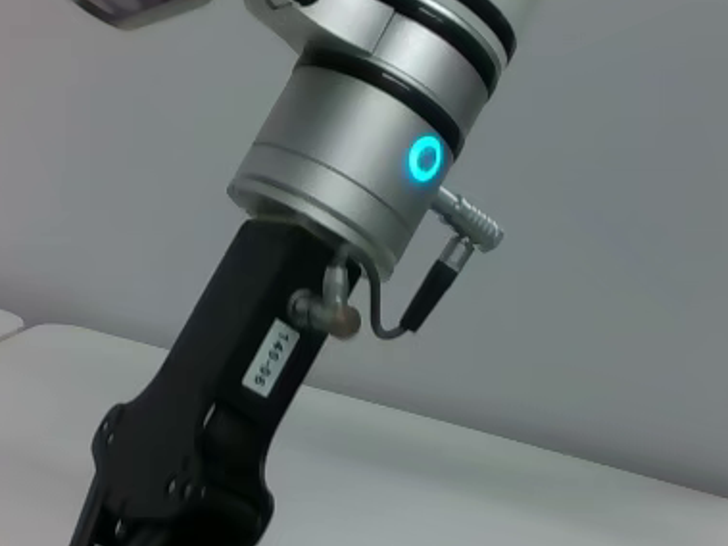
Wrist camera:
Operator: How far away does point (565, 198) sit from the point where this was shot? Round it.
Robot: 76cm
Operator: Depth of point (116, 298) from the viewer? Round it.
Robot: 83cm
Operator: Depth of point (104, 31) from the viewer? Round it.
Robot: 79cm
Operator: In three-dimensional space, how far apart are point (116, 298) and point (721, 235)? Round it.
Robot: 41cm
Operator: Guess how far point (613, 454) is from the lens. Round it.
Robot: 79cm
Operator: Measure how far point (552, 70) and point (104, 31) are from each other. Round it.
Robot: 30cm
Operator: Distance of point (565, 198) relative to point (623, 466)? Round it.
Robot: 18cm
